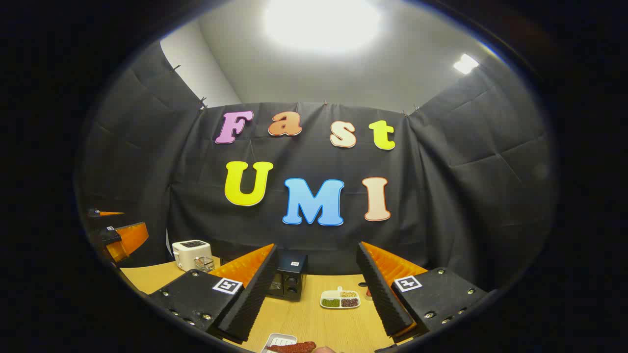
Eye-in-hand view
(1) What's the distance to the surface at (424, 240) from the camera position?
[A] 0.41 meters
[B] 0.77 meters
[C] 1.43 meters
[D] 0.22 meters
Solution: [B] 0.77 meters
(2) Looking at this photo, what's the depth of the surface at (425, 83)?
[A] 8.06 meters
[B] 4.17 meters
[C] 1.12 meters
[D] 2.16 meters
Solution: [C] 1.12 meters
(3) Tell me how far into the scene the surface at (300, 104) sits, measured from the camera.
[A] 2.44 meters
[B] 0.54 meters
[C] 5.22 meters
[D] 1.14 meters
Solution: [D] 1.14 meters
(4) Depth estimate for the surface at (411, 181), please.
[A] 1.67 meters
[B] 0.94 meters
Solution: [B] 0.94 meters
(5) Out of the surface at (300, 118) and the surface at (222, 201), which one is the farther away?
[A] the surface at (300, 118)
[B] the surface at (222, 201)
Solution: [A] the surface at (300, 118)
